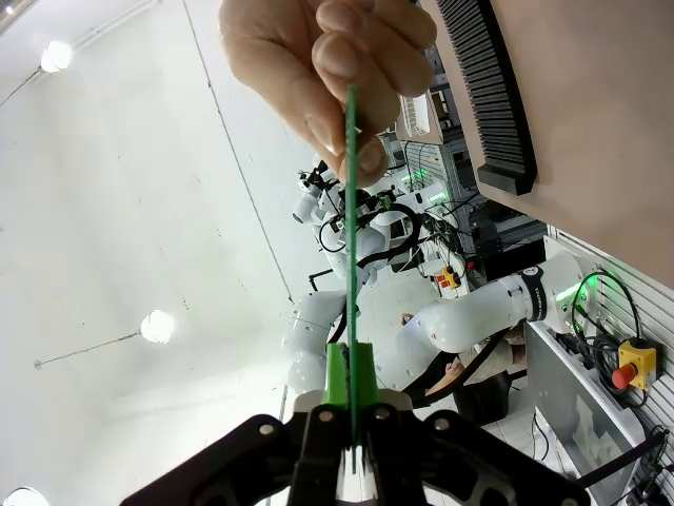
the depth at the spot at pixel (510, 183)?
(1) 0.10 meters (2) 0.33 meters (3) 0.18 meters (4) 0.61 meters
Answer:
(4)
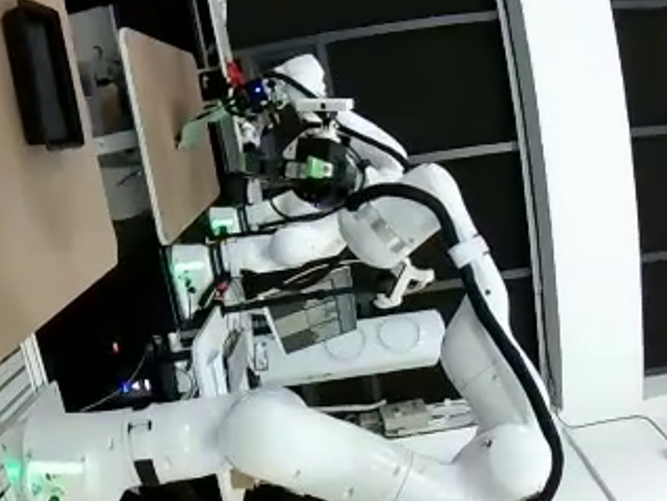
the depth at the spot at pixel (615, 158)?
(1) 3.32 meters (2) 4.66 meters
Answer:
(2)
